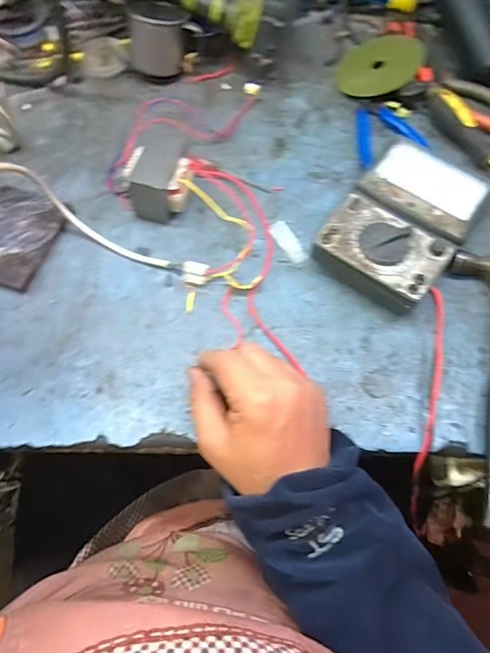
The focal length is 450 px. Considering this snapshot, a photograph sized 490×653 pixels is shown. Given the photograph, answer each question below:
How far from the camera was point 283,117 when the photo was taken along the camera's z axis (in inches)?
21.25

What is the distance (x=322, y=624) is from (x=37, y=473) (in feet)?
1.571

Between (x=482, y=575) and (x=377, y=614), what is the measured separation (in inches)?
35.05

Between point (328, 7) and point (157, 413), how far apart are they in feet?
1.954

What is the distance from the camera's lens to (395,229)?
1.351 feet

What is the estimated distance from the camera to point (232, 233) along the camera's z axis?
0.464 metres

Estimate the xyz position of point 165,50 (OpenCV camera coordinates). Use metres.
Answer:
(-0.094, -0.325, 0.534)

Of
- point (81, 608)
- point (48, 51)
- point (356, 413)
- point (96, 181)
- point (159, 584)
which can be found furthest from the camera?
point (48, 51)

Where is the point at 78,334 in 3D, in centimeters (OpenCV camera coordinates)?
(-15.3, 0.7, 41.5)

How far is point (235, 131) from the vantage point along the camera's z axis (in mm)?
525

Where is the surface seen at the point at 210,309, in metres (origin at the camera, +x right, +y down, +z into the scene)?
(-0.032, -0.016, 0.428)

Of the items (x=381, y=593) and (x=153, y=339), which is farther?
(x=153, y=339)

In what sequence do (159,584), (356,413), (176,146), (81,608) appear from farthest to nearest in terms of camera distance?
(176,146) > (356,413) > (159,584) > (81,608)

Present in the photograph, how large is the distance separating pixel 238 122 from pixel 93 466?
1.683ft

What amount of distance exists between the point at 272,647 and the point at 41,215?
419 millimetres

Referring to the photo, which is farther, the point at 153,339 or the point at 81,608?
the point at 153,339

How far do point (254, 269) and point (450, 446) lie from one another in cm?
23.3

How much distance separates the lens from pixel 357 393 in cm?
39.9

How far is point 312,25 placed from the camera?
0.612m

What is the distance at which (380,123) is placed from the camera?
53.8cm

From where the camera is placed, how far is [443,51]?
60.2cm

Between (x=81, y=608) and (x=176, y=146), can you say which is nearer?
(x=81, y=608)

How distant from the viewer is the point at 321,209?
0.480 m
